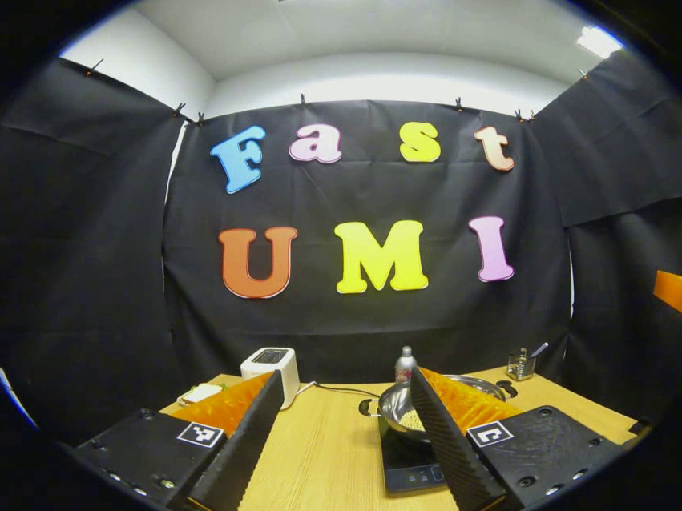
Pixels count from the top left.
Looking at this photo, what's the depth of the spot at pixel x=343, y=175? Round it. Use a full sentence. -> From the viewpoint of this photo, the spot at pixel x=343, y=175 is 98cm away.
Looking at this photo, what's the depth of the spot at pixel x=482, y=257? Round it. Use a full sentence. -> From the viewpoint of this photo, the spot at pixel x=482, y=257 is 90cm away.
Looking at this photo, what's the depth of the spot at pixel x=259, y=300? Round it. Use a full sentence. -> From the viewpoint of this photo, the spot at pixel x=259, y=300 is 88cm away.
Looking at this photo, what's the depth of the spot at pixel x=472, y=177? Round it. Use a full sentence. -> From the viewpoint of this photo, the spot at pixel x=472, y=177 is 99cm away.
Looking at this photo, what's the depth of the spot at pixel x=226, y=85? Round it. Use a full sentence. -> From the viewpoint of this photo, the spot at pixel x=226, y=85 is 122cm away.
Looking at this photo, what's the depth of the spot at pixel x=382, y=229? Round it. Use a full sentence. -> From the viewpoint of this photo, the spot at pixel x=382, y=229 is 96cm away.
